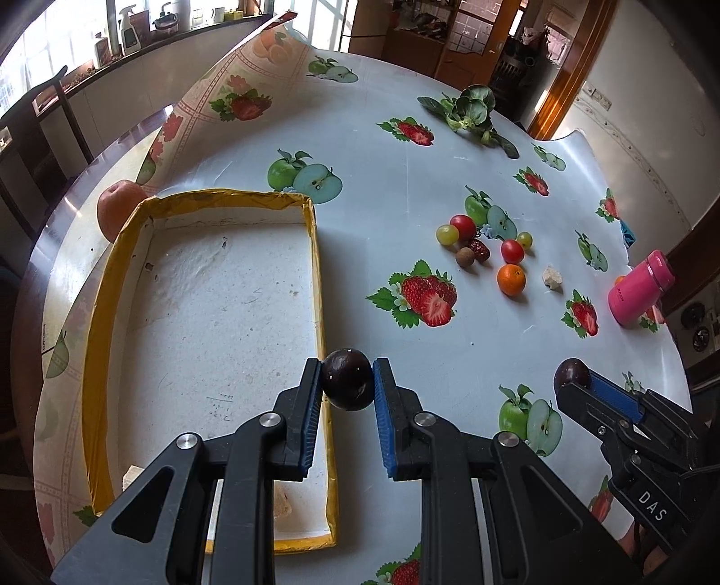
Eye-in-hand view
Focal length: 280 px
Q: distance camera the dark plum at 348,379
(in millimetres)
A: approx. 107 mm
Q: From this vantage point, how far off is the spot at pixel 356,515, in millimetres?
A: approx. 160 mm
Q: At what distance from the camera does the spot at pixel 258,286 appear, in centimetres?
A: approx. 24 cm
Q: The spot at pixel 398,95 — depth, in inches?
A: approx. 15 in
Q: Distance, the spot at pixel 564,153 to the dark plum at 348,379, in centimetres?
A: approx. 72 cm
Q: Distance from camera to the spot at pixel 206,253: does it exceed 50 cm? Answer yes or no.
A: no
